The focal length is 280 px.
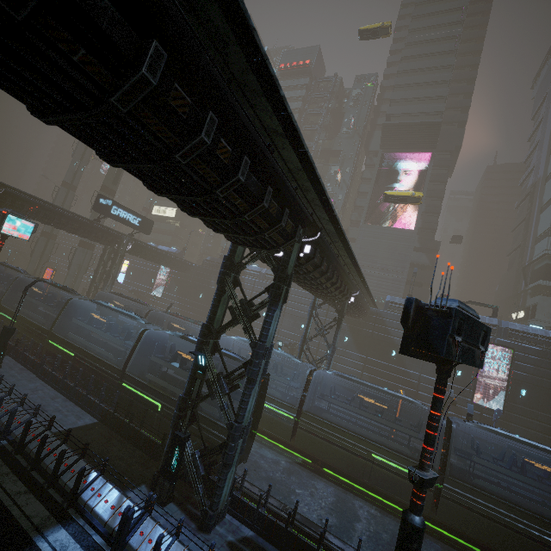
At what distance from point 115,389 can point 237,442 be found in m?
10.3

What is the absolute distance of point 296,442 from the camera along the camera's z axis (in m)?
18.2

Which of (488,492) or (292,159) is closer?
(292,159)

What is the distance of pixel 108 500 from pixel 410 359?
103 ft

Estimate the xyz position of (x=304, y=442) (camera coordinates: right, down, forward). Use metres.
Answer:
(1.88, 10.87, 17.98)

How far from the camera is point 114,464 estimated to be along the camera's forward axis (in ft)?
37.9

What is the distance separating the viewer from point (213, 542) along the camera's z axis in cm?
775

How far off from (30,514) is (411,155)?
77945mm

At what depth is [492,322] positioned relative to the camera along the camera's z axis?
30.1 meters

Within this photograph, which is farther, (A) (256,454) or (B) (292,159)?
(A) (256,454)

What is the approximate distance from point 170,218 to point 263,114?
69407 mm

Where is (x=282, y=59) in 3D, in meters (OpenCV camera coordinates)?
(1.71, -50.39, 64.38)

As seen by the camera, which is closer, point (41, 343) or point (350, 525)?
point (350, 525)

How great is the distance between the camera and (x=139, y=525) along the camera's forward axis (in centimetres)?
838

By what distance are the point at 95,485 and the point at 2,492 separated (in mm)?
2699

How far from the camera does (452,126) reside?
50531mm

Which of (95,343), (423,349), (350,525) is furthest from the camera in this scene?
(95,343)

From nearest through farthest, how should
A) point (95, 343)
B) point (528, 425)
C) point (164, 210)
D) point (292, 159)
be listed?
point (292, 159) → point (95, 343) → point (528, 425) → point (164, 210)

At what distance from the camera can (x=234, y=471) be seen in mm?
10375

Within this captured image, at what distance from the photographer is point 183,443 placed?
34.4 feet

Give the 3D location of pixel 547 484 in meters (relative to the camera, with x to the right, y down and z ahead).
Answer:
(13.46, 10.31, 13.61)

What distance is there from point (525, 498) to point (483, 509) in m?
3.62

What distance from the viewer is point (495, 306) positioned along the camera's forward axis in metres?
32.3
